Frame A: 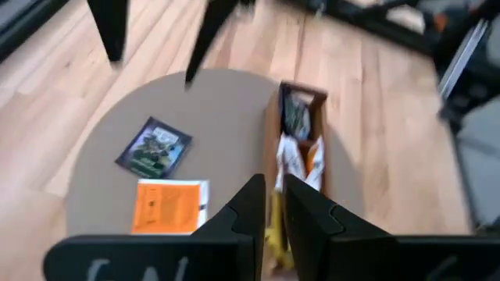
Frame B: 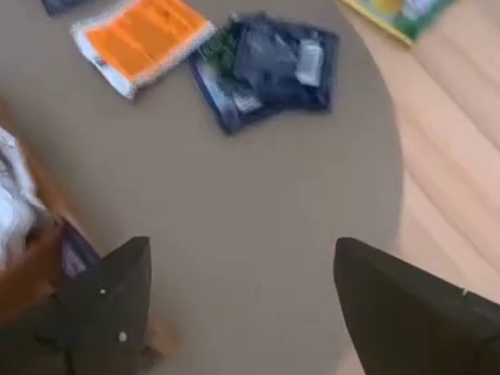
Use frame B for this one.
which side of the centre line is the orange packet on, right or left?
left
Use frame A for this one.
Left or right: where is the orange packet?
left
